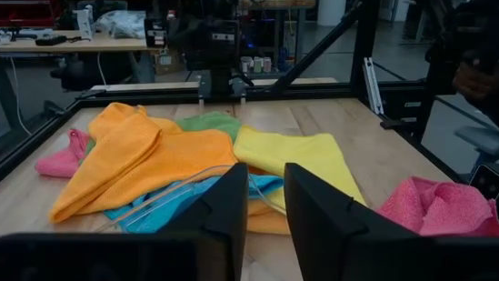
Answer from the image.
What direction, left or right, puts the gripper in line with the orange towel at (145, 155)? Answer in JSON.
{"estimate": "left"}
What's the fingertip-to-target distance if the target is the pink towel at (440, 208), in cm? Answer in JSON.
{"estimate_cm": 34.4}
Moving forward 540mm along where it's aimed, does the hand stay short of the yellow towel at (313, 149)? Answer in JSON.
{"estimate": false}
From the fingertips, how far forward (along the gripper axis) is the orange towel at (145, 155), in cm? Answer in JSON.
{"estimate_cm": 31.8}
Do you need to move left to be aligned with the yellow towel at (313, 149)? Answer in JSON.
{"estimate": false}
